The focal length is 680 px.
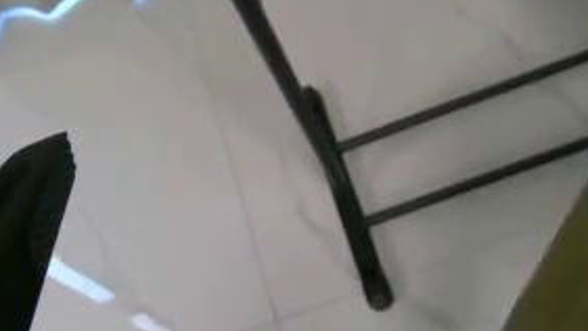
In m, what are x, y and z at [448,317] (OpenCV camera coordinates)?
(0.234, 0.230, 1.026)

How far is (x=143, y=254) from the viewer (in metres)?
1.189

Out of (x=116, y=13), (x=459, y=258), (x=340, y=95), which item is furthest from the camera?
(x=116, y=13)

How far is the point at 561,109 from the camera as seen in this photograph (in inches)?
44.06

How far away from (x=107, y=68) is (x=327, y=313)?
68.7 centimetres

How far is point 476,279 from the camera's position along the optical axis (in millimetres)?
1038

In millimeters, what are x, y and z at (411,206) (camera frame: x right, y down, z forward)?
(191, 67, 1108)

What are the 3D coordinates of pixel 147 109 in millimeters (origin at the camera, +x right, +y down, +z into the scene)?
(-284, -108, 1318)

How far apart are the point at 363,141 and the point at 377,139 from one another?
0.083 feet

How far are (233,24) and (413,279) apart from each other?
0.625 m

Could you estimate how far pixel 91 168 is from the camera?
127.9 centimetres

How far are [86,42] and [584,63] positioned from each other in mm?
970

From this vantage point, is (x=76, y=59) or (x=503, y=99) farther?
(x=76, y=59)

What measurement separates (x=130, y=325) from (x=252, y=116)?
429mm

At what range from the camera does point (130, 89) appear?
4.420 ft

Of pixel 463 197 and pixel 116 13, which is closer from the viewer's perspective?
pixel 463 197

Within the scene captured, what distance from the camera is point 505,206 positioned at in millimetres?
1074

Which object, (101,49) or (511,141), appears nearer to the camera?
(511,141)

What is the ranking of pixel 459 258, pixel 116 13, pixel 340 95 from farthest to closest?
pixel 116 13, pixel 340 95, pixel 459 258

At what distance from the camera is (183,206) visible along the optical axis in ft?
3.975

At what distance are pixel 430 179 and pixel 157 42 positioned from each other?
0.625m

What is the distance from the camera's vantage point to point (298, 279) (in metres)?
1.106

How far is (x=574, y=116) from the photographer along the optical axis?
1109mm
